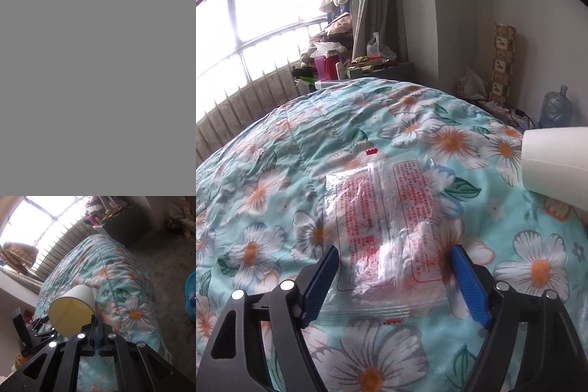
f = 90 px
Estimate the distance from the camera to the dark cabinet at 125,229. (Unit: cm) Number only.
82.1

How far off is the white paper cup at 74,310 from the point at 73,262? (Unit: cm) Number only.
25.1

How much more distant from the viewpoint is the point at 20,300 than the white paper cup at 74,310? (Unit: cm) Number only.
83.9

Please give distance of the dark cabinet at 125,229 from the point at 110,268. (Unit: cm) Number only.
95.3

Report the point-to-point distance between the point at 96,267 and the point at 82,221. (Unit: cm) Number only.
215.5

